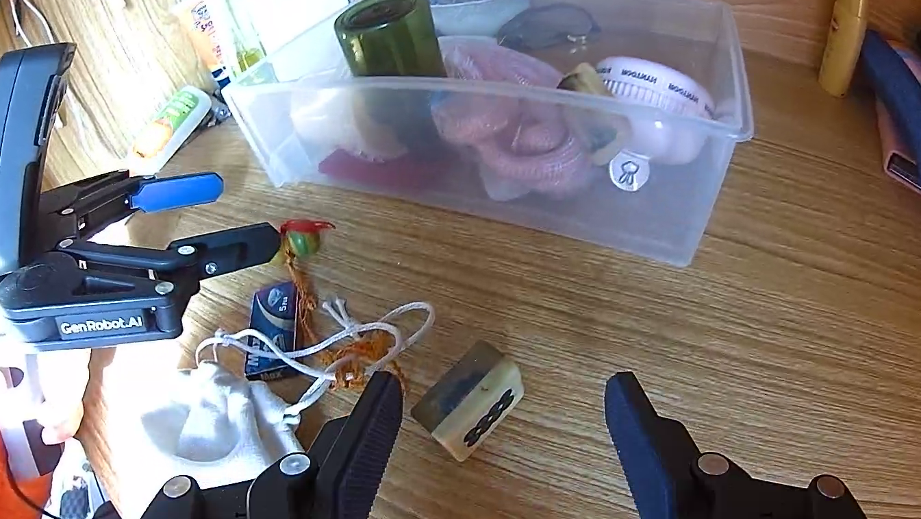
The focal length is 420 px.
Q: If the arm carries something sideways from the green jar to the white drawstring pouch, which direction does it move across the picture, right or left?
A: left
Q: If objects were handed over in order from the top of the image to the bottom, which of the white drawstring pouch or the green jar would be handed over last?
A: the white drawstring pouch
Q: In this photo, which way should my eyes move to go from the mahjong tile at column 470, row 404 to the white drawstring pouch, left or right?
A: left
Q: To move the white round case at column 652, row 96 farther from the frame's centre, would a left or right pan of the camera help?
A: left
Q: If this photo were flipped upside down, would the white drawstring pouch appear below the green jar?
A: no
